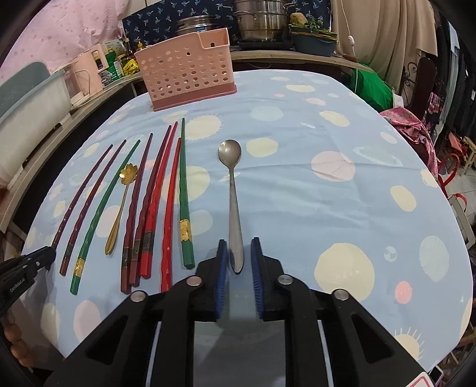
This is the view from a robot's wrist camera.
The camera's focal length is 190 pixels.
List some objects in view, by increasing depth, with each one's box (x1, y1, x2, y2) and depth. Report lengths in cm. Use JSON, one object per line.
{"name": "red chopstick", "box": [120, 133, 153, 294], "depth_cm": 11.2}
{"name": "red chopstick", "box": [161, 138, 181, 292], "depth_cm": 11.5}
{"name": "red chopstick", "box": [129, 125, 172, 287], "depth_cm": 11.6}
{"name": "green chopstick", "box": [179, 118, 195, 269], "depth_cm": 12.3}
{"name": "red chopstick", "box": [140, 122, 178, 279], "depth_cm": 13.0}
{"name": "silver metal spoon", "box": [218, 140, 244, 274], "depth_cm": 18.9}
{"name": "gold flower spoon", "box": [105, 163, 138, 255], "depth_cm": 19.5}
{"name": "pink plastic basket", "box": [135, 28, 237, 111], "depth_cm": 27.5}
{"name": "green plastic bag", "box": [347, 69, 394, 113], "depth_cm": 64.8}

